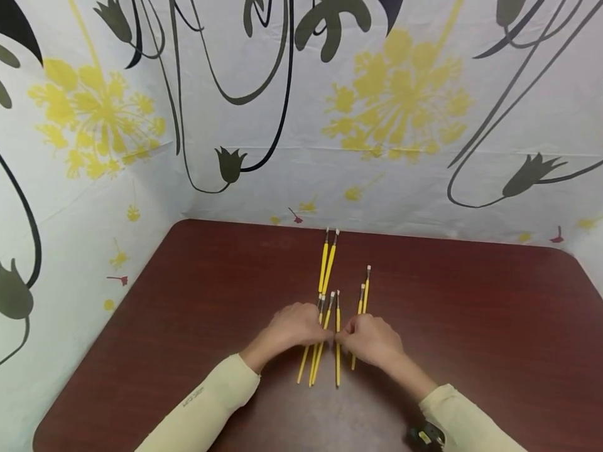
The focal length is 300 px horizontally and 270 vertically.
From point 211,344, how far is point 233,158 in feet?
1.417

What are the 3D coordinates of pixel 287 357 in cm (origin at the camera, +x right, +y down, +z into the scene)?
(-2.6, 27.1, 55.7)

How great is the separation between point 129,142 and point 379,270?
2.047ft

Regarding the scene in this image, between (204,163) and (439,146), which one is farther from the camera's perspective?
(204,163)

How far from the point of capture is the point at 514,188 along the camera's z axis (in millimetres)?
631

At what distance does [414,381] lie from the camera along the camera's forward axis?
0.435 metres

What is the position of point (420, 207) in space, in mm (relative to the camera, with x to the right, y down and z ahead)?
(268, -47, 700)

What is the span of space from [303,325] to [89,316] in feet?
1.407

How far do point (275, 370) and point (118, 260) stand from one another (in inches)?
16.40

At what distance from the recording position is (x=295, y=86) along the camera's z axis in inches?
20.60

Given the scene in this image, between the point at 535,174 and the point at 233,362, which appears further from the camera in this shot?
the point at 535,174

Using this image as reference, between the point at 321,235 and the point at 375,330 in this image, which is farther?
the point at 321,235

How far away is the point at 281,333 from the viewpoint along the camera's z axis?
0.478 metres

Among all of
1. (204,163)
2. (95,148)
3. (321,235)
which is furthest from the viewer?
(321,235)

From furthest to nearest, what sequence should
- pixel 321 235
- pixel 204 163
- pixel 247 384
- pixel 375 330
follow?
pixel 321 235 > pixel 204 163 > pixel 375 330 > pixel 247 384

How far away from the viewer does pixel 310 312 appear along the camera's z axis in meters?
0.534

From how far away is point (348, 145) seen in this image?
23.66 inches

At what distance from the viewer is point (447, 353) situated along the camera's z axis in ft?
1.878

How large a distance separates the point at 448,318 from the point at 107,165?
76.6 cm

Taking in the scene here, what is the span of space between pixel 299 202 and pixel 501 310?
0.483 m

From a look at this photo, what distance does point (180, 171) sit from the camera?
0.724 m

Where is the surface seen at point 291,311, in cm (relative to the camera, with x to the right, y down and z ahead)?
(-1.7, 16.7, 52.6)

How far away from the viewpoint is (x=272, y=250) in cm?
76.1
